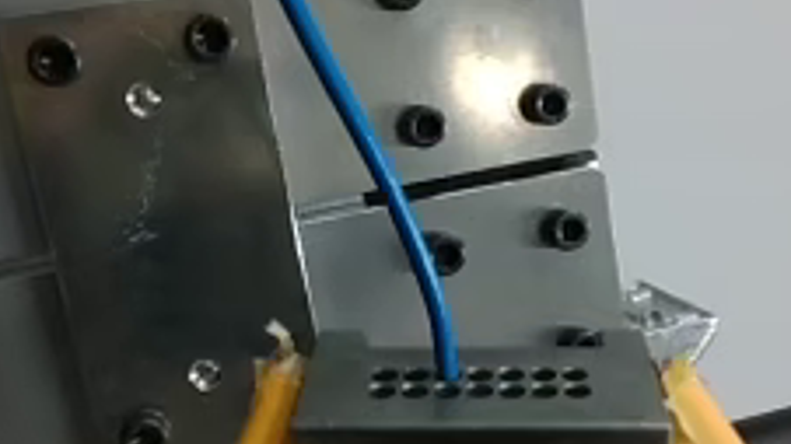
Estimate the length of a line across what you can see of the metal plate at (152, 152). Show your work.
True size ~ 4.8 cm
Edge pixels: (58, 251), (288, 205)
Size in the image = sqrt((288 - 58)**2 + (251 - 205)**2) = 235 px
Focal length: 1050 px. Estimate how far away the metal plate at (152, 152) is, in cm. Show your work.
Distance from the camera = focal length * true size / size in the image = 1050 * 4.8 / 235 = 21.4 cm
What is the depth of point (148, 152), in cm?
21.8
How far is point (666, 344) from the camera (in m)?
0.279
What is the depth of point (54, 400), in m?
0.225
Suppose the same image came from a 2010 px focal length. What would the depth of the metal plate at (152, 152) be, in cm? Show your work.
Distance from the camera = focal length * true size / size in the image = 2010 * 4.8 / 235 = 41.1 cm
